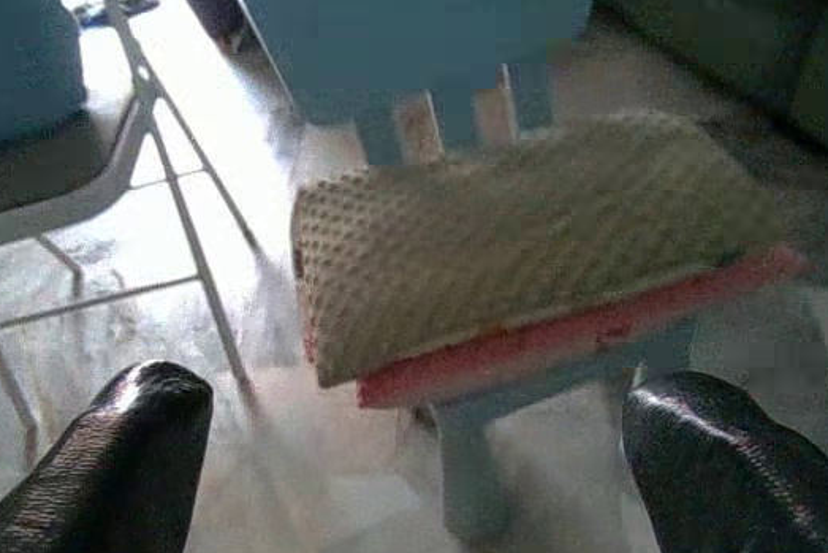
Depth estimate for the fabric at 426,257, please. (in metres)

0.575 m.

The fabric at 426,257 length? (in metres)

0.411 m.

